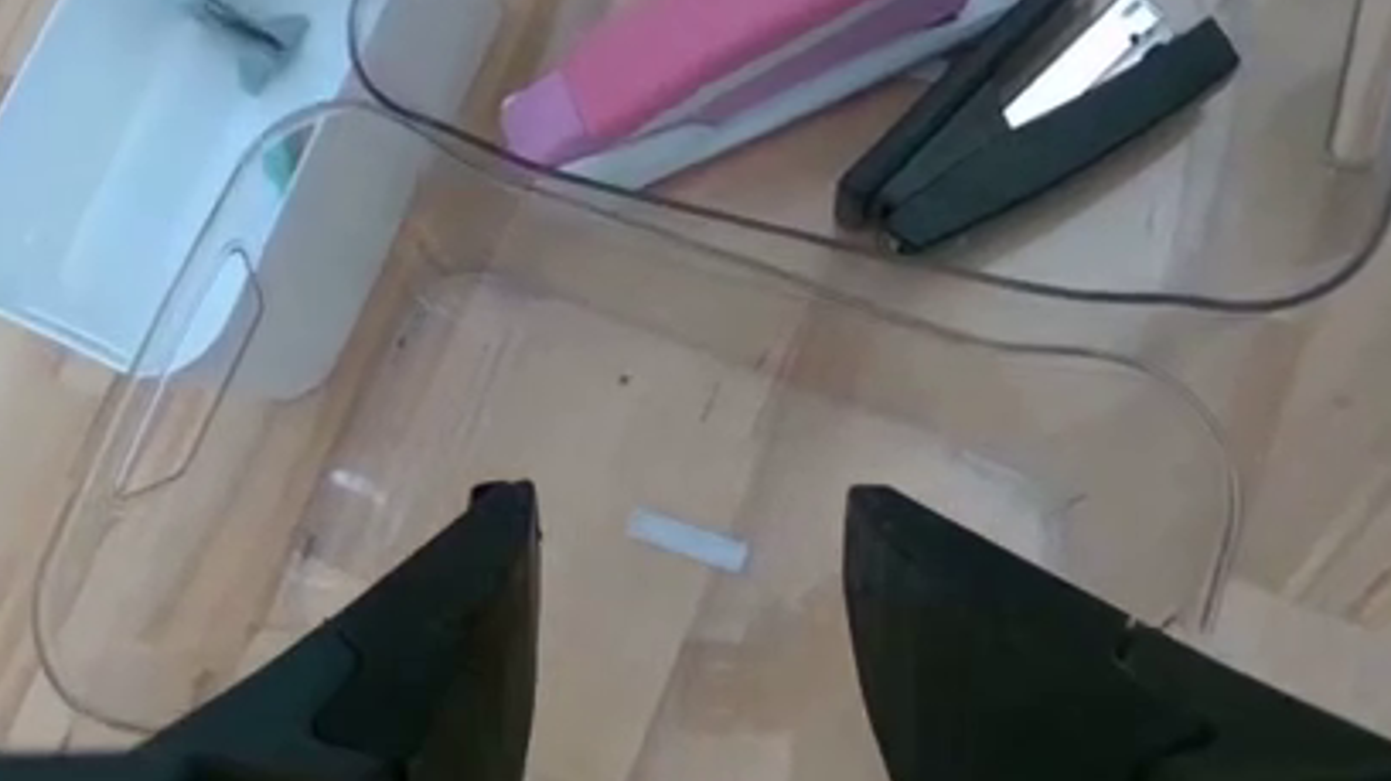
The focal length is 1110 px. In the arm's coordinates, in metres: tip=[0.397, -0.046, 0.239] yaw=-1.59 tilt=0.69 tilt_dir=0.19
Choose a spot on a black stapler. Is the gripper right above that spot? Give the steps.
Black stapler: at (986, 148)
Going straight down, the gripper lands at: (774, 664)
Error right in the image ≈ 0.074 m
Error up in the image ≈ 0.152 m
Image right, in the arm's axes = (cos(yaw), sin(yaw)) = (cos(-1.59), sin(-1.59)) = (-0.019, -1.000)
Image up, in the arm's axes = (-sin(yaw), cos(yaw)) = (1.000, -0.019)
Move = error right × image right + error up × image up = 0.074 × (-0.019, -1.000) + 0.152 × (1.000, -0.019) = (0.151, -0.077) m
Goal = tip + move = (0.397, -0.046) + (0.151, -0.077) = (0.548, -0.123) m
Distance to move = √(0.151² + (-0.077)²) = 0.169 m
Lined up (within 0.02 m)? 0.169 ≥ 0.02, so no
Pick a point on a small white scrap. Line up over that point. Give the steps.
Small white scrap: at (652, 530)
Going straight down, the gripper lands at: (774, 664)
Error right in the image ≈ -0.037 m
Error up in the image ≈ 0.043 m
Image right, in the arm's axes = (cos(yaw), sin(yaw)) = (cos(-1.59), sin(-1.59)) = (-0.019, -1.000)
Image up, in the arm's axes = (-sin(yaw), cos(yaw)) = (1.000, -0.019)
Move = error right × image right + error up × image up = -0.037 × (-0.019, -1.000) + 0.043 × (1.000, -0.019) = (0.044, 0.036) m
Goal = tip + move = (0.397, -0.046) + (0.044, 0.036) = (0.441, -0.010) m
Distance to move = √(0.044² + 0.036²) = 0.057 m
Lined up before the move (within 0.02 m)? 0.057 ≥ 0.02, so no
